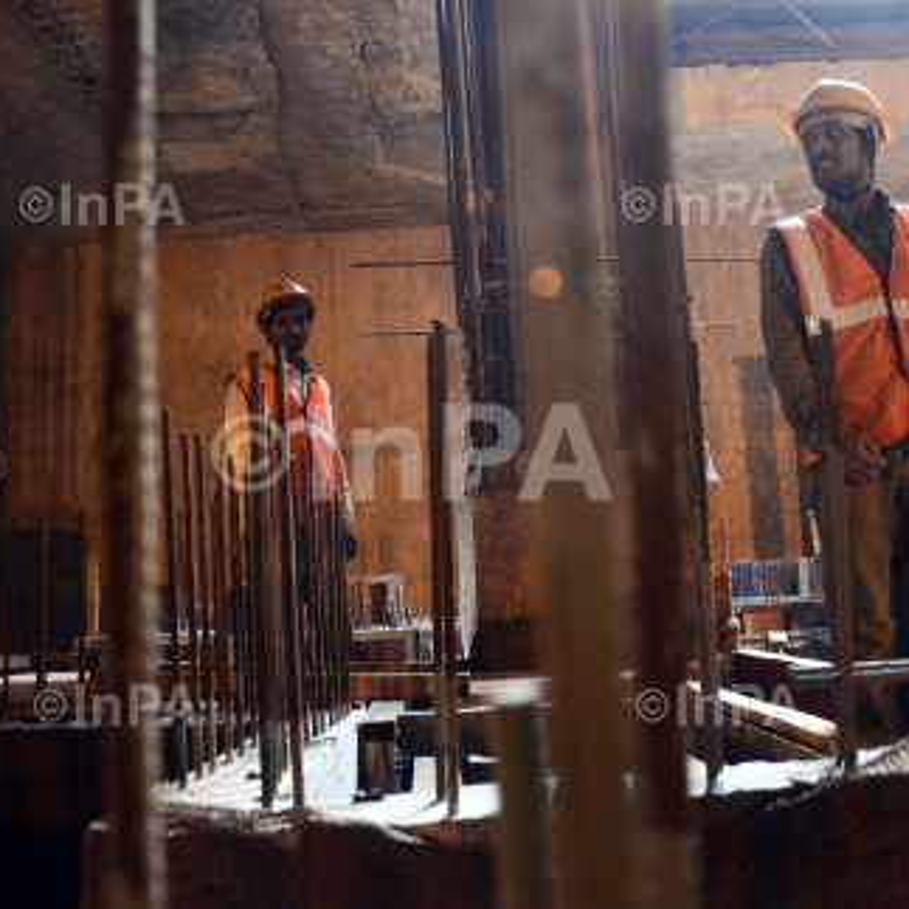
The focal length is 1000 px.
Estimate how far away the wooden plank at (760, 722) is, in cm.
256.1
